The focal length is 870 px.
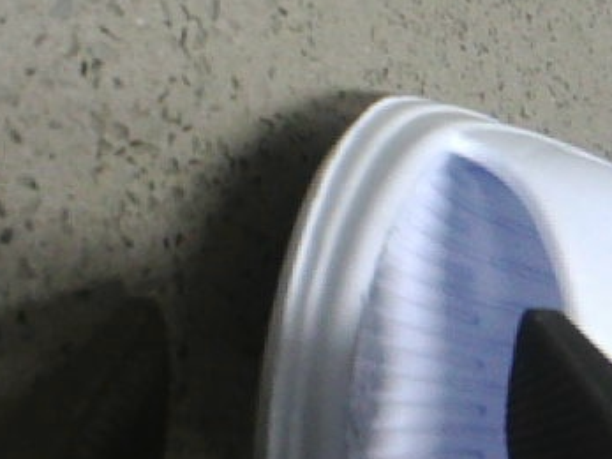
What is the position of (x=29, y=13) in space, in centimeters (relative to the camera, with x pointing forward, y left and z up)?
(12.4, 4.0, 3.1)

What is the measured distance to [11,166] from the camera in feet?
0.396

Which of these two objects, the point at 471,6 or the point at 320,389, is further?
the point at 471,6

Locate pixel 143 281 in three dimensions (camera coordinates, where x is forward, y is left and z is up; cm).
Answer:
(13.4, 2.4, -0.8)

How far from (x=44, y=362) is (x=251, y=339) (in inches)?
1.43

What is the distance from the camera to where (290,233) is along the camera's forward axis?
6.12 inches

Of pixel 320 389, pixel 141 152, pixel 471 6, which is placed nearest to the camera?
pixel 320 389

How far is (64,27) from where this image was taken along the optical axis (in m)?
0.128

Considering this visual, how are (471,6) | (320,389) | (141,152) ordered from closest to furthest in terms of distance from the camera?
(320,389), (141,152), (471,6)

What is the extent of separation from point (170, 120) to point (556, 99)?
12.6 cm

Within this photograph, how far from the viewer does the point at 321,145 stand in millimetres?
163

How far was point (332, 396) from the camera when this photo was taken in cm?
11.6

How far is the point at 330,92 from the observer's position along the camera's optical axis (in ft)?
0.544

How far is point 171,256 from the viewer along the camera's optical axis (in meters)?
0.138

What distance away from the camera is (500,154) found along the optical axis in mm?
151

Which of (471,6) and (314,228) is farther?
(471,6)

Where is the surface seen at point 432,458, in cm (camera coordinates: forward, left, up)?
(13.8, -1.9, -3.4)

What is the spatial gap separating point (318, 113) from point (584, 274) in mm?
56

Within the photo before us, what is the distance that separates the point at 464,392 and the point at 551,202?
3.5 centimetres

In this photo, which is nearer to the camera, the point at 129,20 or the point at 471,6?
the point at 129,20

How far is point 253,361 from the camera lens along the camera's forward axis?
14.7cm

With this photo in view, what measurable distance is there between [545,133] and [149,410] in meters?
0.147

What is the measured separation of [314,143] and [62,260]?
0.179 ft
